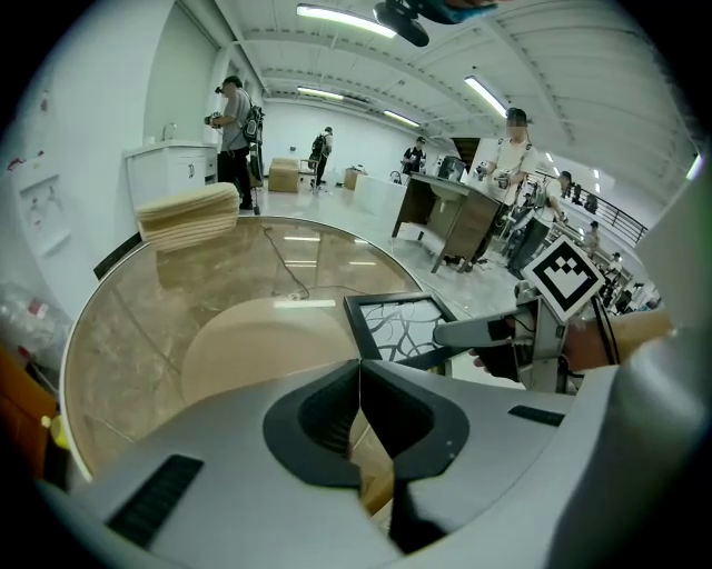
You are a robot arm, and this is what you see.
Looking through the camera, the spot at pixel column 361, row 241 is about 43.7cm away.
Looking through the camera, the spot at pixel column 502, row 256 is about 297.4cm away.
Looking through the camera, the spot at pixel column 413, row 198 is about 175.4cm away.
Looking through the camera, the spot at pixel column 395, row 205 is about 273.5cm away.
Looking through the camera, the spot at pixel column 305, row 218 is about 191.1cm away.
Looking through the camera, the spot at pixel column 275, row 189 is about 297.6cm away.
